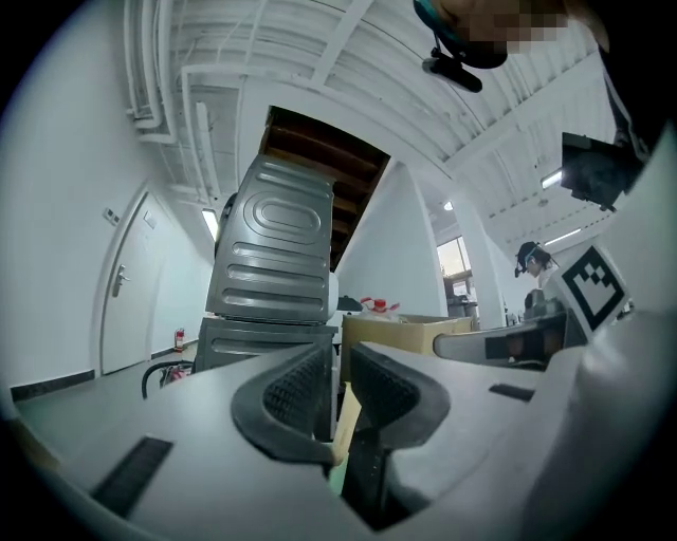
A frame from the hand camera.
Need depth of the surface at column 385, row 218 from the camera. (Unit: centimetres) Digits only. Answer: 168.7
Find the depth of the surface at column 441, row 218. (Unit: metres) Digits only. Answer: 2.589
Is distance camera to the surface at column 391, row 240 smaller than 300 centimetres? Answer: yes
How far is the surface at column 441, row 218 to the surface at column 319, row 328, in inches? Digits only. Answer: 119.8
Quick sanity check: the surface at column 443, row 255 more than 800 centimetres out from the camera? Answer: no
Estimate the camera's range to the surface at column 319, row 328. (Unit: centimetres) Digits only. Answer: 61.9
